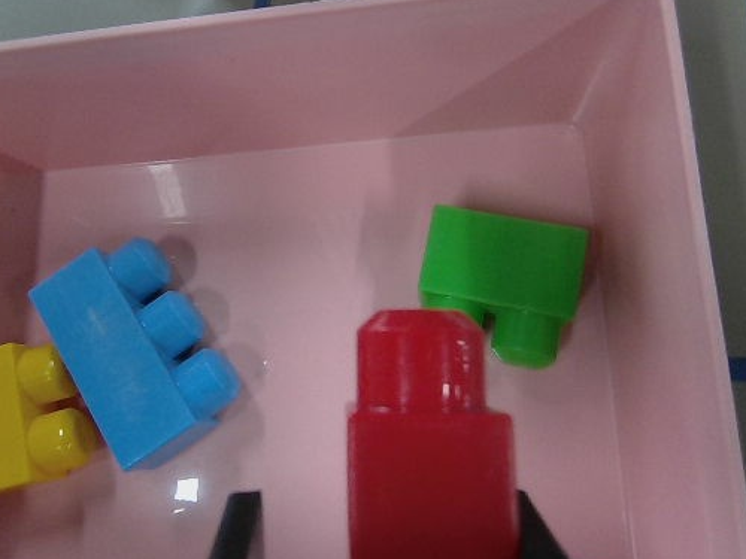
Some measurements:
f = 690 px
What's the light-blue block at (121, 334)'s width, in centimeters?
About 6.0 cm, judging by the image.
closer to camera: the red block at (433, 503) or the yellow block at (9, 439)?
Closer: the red block
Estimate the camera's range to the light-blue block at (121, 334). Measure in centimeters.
The camera is 30.4 cm from the light-blue block at (121, 334).
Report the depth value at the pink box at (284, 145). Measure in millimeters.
Estimated at 343 mm.
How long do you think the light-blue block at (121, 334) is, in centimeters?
It measures roughly 9.7 cm.
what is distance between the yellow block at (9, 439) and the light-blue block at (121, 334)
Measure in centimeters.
Roughly 6.8 cm in a straight line.
